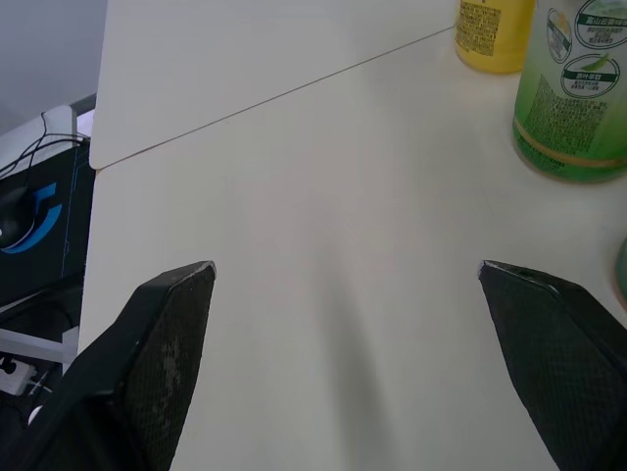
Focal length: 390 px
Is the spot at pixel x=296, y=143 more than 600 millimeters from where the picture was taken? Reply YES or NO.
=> NO
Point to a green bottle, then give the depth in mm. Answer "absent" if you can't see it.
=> x=575, y=88, 153 millimeters
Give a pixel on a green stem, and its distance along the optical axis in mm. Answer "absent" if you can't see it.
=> absent
